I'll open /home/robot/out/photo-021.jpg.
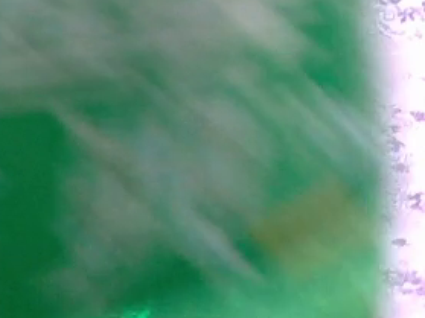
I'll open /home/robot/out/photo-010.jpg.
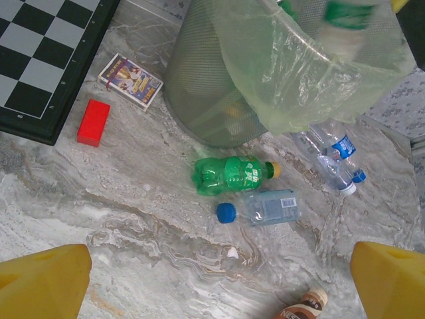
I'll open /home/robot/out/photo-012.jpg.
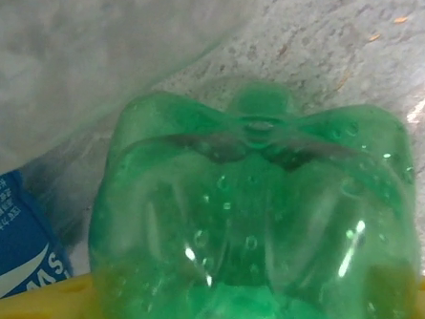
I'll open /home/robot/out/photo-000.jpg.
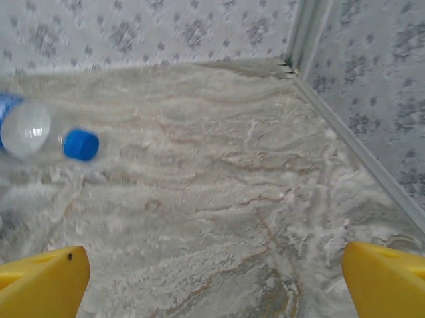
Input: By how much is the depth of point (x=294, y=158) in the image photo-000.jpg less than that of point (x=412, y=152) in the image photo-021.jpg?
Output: 12.0 cm.
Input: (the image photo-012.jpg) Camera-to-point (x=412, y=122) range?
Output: 9.1 cm.
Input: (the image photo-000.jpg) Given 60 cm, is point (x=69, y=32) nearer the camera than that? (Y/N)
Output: Y.
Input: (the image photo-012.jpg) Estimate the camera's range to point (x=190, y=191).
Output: 6.6 cm.
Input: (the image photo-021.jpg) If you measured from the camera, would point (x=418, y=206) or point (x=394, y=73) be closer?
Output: Point (x=394, y=73).
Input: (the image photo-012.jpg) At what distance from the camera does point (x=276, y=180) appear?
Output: 6.6 cm.
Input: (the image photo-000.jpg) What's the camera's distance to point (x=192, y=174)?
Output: 26.8 cm.
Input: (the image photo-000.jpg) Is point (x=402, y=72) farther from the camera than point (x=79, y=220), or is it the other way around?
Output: Point (x=402, y=72).
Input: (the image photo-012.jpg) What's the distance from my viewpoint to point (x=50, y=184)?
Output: 11.9 cm.
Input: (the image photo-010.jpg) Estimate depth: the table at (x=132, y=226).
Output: 37.9 cm.
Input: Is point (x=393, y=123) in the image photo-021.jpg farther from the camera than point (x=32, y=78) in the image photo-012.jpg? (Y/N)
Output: Y.
